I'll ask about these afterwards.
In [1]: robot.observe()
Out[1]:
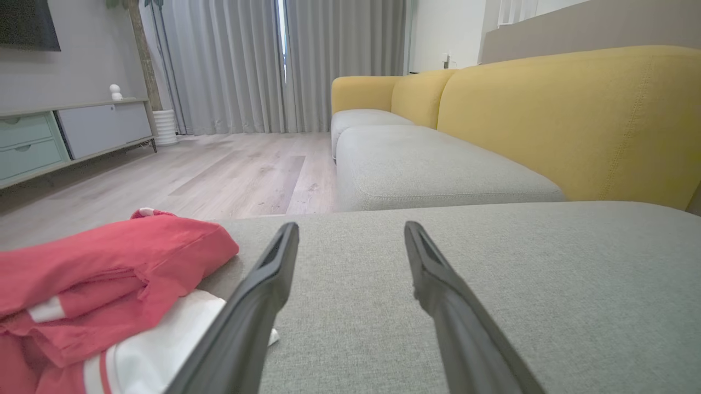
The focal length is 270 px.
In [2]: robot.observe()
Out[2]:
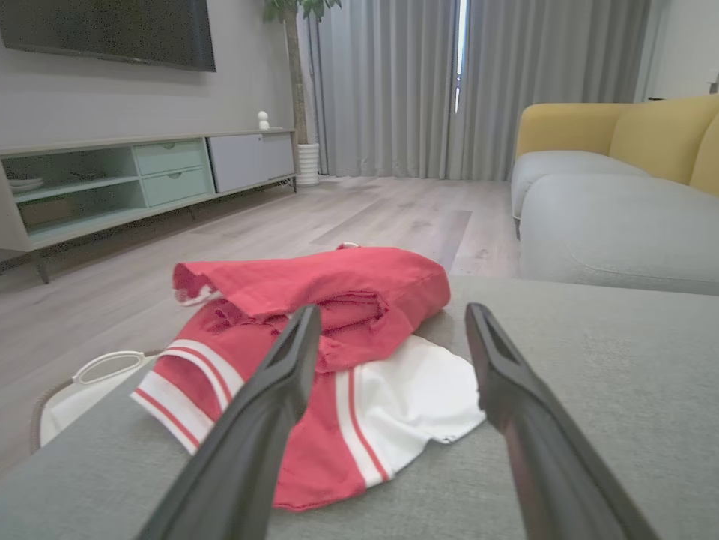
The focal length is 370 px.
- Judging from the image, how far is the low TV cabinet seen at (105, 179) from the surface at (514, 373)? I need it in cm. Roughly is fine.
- ~211cm
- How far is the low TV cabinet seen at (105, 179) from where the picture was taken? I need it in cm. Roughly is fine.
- ~176cm
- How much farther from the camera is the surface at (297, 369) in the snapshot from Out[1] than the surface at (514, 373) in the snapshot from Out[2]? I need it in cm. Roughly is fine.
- 12cm
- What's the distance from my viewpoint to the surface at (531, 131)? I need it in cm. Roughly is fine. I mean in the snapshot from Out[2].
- ~255cm
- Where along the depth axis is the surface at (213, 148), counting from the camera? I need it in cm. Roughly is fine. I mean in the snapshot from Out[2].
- ~219cm
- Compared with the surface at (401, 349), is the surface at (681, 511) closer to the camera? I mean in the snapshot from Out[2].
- Yes
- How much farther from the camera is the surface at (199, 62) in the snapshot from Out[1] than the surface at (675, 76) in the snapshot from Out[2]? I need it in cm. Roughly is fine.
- 103cm
